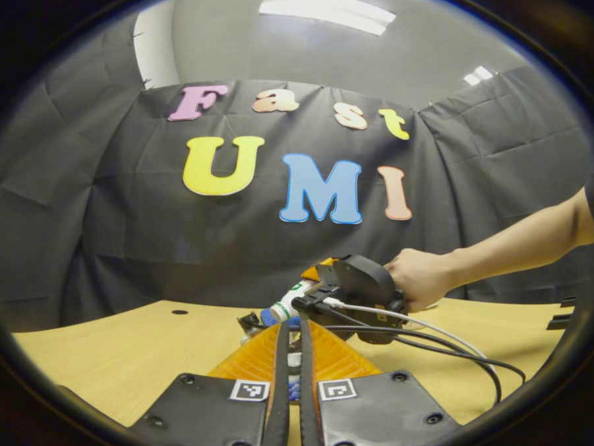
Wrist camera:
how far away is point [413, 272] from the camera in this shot approximately 22.5 centimeters
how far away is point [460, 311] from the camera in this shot approximately 49.1 centimeters
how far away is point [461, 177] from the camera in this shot approximately 85.3 centimeters
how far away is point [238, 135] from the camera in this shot approximately 88.4 centimeters
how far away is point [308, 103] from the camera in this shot approximately 100.8 centimeters
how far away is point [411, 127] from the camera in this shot approximately 110.3 centimeters
